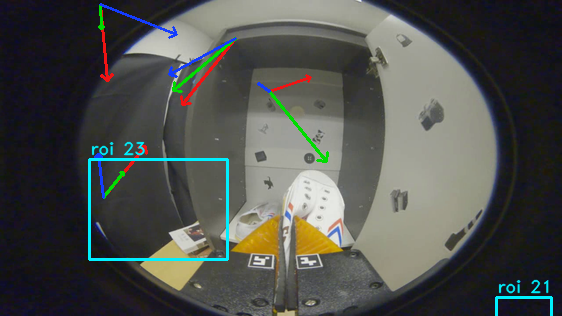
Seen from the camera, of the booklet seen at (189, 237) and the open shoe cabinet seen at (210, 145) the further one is the booklet.
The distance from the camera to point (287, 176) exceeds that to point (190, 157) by 32.5cm.
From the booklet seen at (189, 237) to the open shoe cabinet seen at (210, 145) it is 54.3cm.
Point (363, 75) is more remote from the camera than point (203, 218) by 5.8cm.
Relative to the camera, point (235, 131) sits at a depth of 38.8cm.
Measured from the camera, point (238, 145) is 41.7cm away.
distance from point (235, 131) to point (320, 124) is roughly 28.7cm
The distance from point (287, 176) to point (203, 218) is 34.5cm.
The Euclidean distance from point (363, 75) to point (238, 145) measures 44.6cm.
